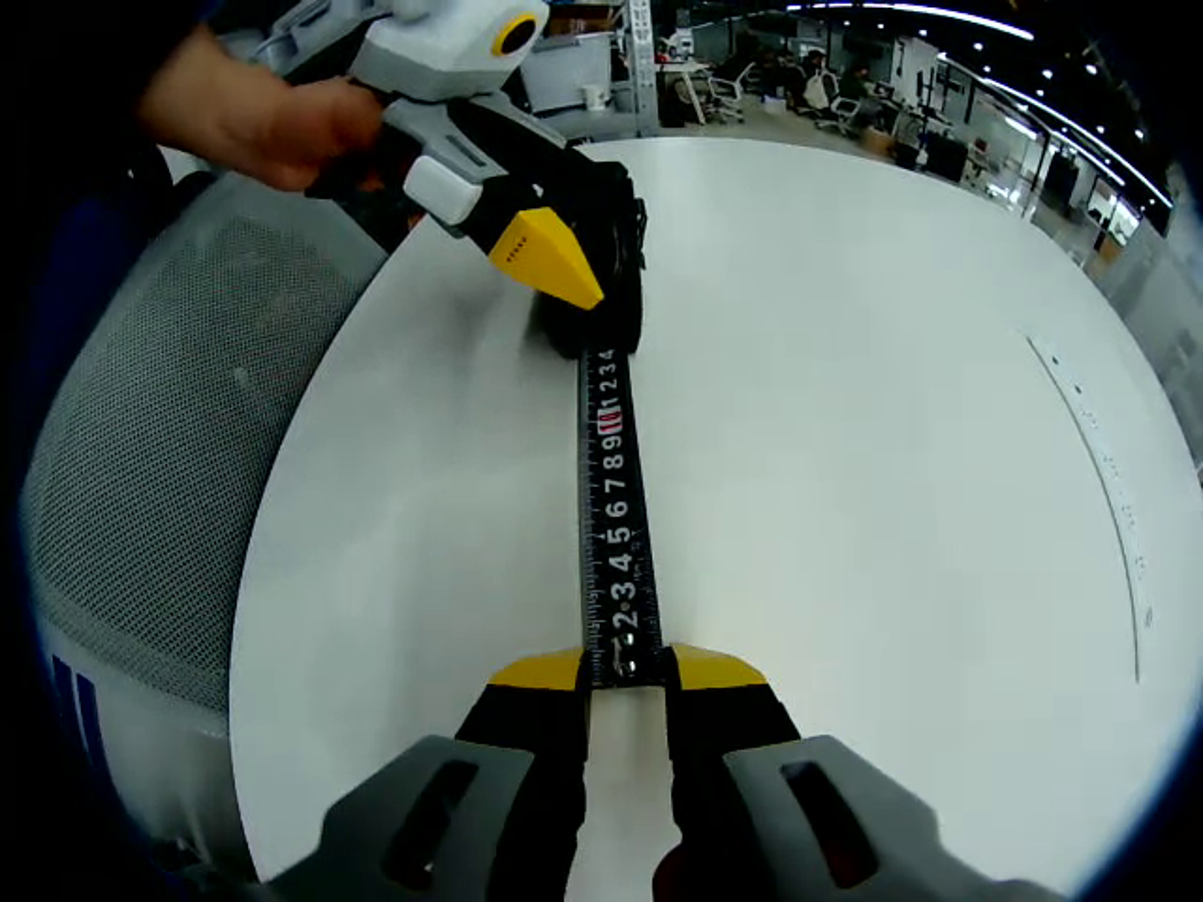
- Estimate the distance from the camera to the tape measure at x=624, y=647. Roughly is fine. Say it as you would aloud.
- eleven centimetres
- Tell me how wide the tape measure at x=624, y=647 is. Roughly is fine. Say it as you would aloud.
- two centimetres
